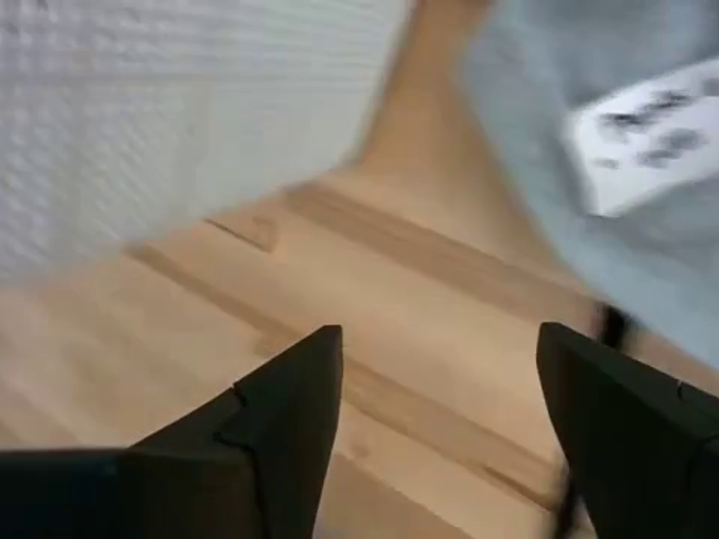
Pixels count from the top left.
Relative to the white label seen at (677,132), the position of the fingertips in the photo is lower.
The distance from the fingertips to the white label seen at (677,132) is 9.9 cm.
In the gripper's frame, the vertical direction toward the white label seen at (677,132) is up.
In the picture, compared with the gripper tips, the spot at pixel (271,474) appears lower.
